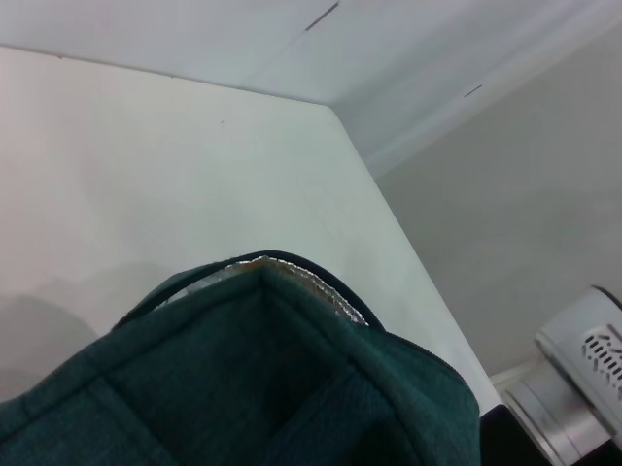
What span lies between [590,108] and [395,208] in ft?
1.515

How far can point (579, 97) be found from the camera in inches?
49.19

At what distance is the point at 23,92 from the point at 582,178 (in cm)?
116.3

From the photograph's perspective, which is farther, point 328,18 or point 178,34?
point 328,18

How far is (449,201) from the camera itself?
1.367 m

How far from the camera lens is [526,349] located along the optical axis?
1.346 metres

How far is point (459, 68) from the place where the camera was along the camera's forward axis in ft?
3.263

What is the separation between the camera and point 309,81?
2.438 feet

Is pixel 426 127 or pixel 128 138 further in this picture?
pixel 426 127

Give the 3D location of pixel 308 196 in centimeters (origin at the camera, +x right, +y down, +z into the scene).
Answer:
(0.4, -4.4, 67.1)

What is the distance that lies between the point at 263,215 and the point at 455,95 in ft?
2.345

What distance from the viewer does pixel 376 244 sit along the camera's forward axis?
76.8 centimetres

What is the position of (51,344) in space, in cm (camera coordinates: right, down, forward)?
(-13.5, 5.8, 31.9)

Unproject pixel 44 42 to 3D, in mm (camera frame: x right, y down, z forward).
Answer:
(-183, -136, 419)

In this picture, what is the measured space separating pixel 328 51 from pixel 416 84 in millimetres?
319

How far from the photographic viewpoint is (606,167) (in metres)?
1.253

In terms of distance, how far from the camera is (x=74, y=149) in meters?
0.407

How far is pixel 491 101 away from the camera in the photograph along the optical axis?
4.236 ft

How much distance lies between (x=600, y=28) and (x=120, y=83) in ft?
3.426

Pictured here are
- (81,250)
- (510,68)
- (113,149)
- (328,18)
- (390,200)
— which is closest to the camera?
(81,250)

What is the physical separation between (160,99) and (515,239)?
100.3cm

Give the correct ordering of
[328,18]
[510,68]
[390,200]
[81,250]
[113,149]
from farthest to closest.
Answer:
1. [390,200]
2. [510,68]
3. [328,18]
4. [113,149]
5. [81,250]

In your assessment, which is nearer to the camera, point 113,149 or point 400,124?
point 113,149
